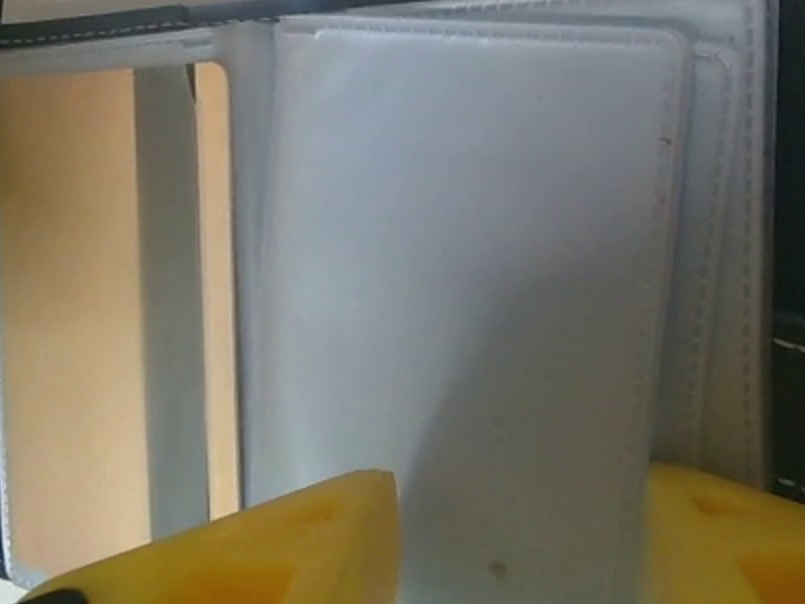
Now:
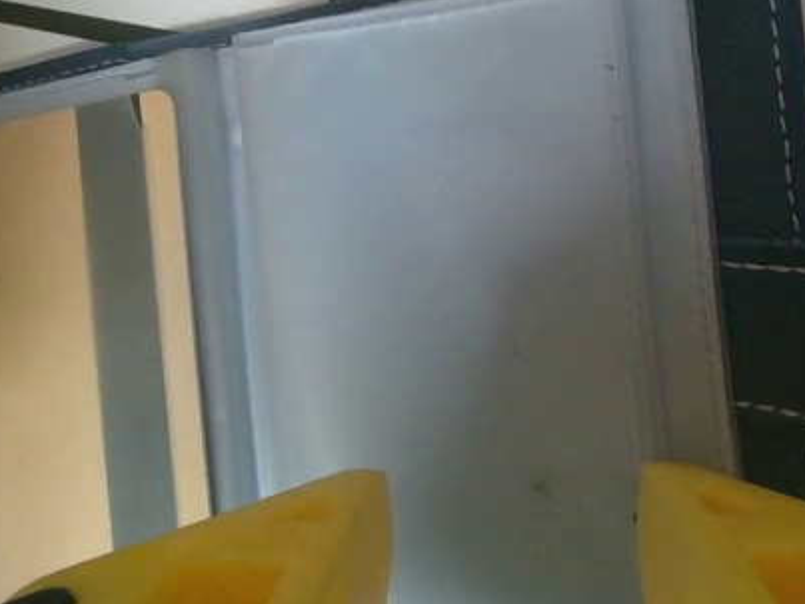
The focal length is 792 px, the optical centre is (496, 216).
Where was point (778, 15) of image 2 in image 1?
moved
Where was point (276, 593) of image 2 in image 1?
on the gripper
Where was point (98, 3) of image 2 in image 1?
out of view
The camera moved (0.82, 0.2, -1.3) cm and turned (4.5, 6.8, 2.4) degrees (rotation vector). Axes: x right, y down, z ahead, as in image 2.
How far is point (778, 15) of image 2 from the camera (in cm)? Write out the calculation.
In image 1: it moved, so can't triangulate
Depth ≈ 9.4 cm
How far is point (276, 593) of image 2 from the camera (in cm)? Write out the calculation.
In image 1: it moves with the camera, so can't triangulate
Depth ≈ 6.4 cm
